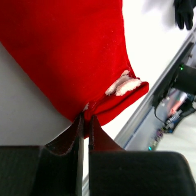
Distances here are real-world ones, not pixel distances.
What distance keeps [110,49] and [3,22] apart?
72mm

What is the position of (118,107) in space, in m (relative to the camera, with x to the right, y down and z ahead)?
(0.020, 0.009, 0.154)

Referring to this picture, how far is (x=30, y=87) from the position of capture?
0.312ft

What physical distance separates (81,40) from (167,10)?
0.558 feet

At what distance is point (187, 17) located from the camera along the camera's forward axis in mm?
232

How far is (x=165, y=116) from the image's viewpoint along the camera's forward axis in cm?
73.3

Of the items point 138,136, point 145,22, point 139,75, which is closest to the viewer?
point 145,22

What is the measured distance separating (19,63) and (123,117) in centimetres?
20.3

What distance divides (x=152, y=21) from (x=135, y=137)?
0.291m

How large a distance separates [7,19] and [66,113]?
76 millimetres

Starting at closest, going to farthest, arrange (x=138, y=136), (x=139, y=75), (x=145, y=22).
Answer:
(x=145, y=22) → (x=139, y=75) → (x=138, y=136)

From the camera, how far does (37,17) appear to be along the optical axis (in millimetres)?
72

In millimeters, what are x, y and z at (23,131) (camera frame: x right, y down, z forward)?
(-50, 23, 106)

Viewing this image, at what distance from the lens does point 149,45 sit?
8.39 inches

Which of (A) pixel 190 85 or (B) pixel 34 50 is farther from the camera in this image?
(A) pixel 190 85

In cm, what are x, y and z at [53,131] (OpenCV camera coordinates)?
(-3.7, 2.8, 13.1)

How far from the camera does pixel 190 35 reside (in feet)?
1.299

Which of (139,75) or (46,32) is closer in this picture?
(46,32)

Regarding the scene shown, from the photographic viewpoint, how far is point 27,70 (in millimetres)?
87

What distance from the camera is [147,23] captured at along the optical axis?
0.180 metres

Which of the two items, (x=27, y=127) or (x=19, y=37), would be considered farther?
(x=27, y=127)

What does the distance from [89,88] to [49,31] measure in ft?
0.171

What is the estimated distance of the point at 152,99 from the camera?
35.9cm
